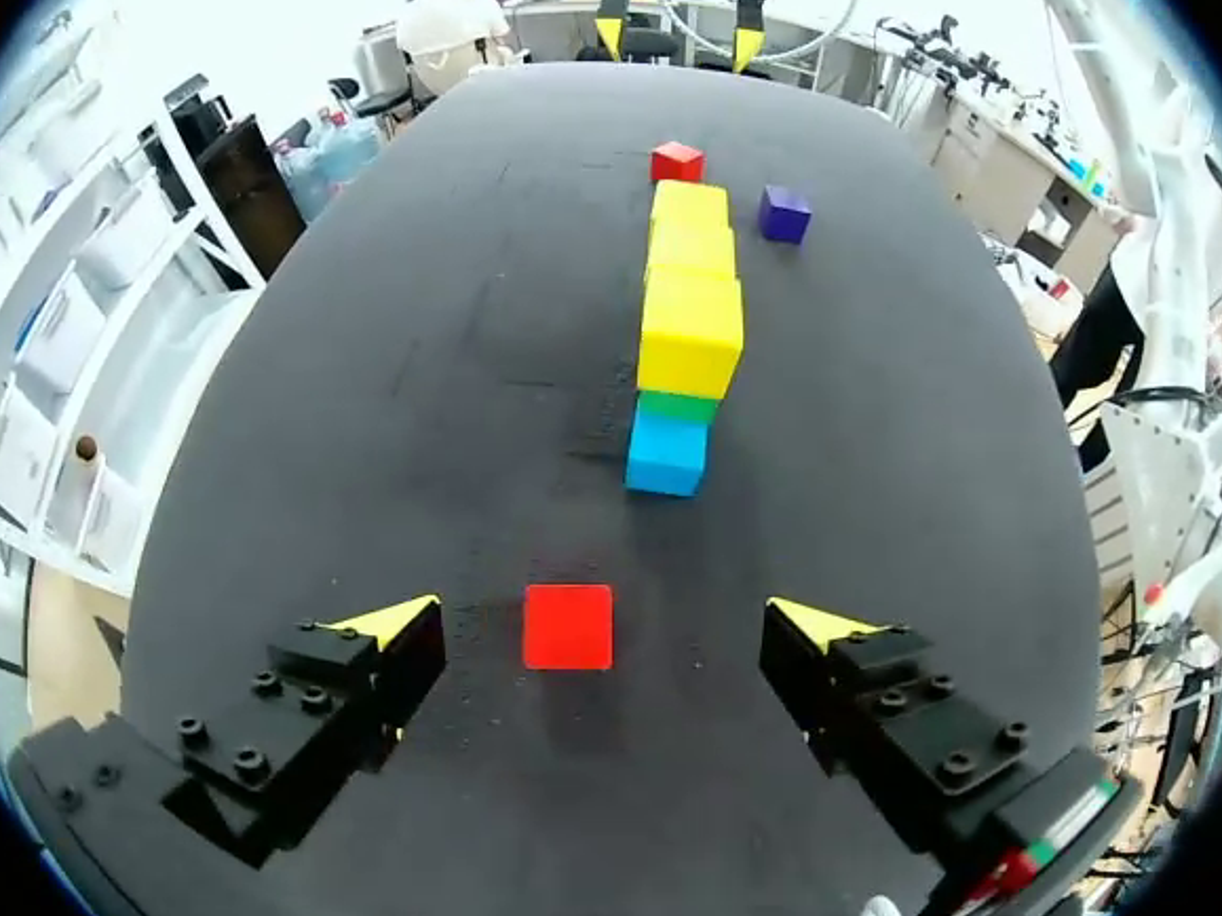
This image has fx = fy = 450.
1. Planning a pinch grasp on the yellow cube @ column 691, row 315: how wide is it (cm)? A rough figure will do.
Around 3 cm.
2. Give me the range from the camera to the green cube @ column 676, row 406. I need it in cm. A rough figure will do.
Around 16 cm.
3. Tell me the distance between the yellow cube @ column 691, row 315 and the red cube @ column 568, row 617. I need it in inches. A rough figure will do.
Around 4 in.
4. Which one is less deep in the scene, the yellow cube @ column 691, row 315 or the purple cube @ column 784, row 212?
The yellow cube.
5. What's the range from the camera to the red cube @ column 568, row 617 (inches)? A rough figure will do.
Around 6 in.
